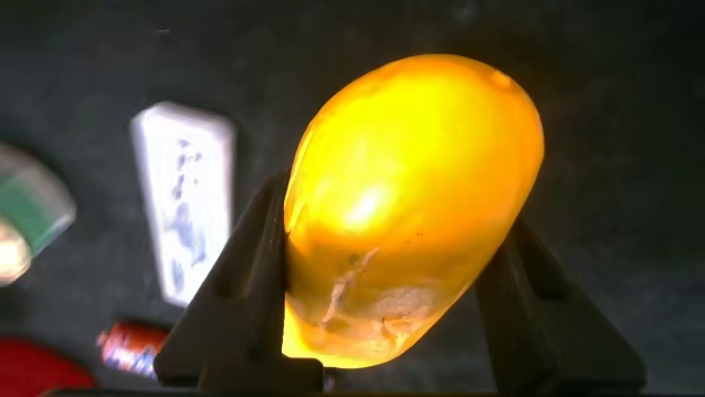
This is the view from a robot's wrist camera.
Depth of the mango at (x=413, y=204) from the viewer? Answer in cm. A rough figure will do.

The camera is 8 cm from the mango at (x=413, y=204).

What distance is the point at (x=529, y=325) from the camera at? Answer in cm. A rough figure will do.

The camera is 8 cm from the point at (x=529, y=325).

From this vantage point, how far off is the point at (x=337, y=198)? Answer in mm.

Roughly 86 mm.

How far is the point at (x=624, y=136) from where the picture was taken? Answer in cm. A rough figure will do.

The depth is 13 cm.

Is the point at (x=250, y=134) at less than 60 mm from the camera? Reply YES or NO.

NO

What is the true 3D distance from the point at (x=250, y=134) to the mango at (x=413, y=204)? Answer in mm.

Looks like 93 mm.

